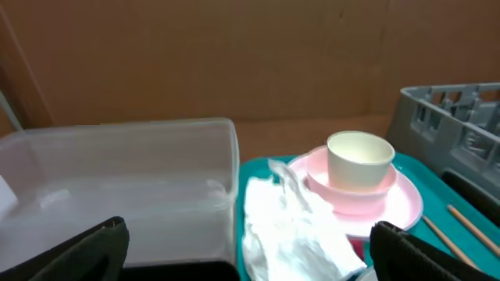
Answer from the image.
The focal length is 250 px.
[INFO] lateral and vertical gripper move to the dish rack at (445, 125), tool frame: 29 cm right; 7 cm down
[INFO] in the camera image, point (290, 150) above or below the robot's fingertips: above
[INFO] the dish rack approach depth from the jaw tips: 28 cm
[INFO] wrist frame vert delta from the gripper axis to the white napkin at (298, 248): 13 cm down
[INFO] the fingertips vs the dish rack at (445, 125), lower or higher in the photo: lower
